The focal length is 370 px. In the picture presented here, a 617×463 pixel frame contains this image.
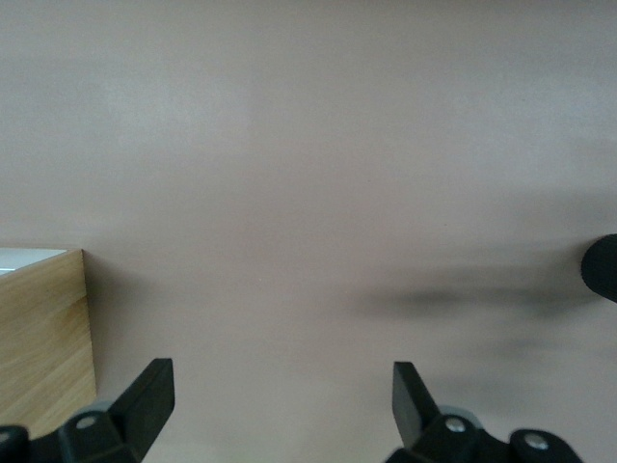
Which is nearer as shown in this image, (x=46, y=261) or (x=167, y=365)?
(x=167, y=365)

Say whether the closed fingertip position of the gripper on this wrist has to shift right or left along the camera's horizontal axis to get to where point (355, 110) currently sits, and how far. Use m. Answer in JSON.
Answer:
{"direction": "right", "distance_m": 0.072}

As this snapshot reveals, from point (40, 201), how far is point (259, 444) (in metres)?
0.520

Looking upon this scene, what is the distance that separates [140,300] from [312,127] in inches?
14.70

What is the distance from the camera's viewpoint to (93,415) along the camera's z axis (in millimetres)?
144

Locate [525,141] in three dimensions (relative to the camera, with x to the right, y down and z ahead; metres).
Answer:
(0.297, -0.127, 0.512)

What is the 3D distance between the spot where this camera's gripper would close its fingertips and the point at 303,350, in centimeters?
44.1

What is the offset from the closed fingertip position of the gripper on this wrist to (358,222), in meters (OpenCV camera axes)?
(0.079, -0.075, 0.379)

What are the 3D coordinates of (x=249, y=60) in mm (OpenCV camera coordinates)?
(-84, -234, 503)

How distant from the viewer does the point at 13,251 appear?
0.547 meters

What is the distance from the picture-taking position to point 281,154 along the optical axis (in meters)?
0.527

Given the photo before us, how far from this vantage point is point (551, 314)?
56.0cm

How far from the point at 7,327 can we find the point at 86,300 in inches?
5.66

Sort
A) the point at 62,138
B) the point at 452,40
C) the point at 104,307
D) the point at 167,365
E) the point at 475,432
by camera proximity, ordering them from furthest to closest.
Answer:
the point at 104,307 > the point at 62,138 > the point at 452,40 > the point at 167,365 > the point at 475,432

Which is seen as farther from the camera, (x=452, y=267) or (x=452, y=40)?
(x=452, y=267)

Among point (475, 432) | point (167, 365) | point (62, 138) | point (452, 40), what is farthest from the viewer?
point (62, 138)

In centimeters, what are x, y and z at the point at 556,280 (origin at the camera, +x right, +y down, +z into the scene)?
(36.5, 7.0, 54.9)

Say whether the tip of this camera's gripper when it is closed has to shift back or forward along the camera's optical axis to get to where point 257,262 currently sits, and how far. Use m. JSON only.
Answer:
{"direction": "forward", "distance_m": 0.396}

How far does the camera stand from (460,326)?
56.9cm

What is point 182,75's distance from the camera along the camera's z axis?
20.05 inches

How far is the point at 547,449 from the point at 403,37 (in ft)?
1.673

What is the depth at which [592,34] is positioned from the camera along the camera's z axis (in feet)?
1.582

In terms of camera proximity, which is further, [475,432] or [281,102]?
[281,102]

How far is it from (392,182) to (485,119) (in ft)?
0.495

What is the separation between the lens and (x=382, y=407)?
602mm

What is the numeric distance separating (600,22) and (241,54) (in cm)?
46.9

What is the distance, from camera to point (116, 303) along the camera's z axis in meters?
0.582
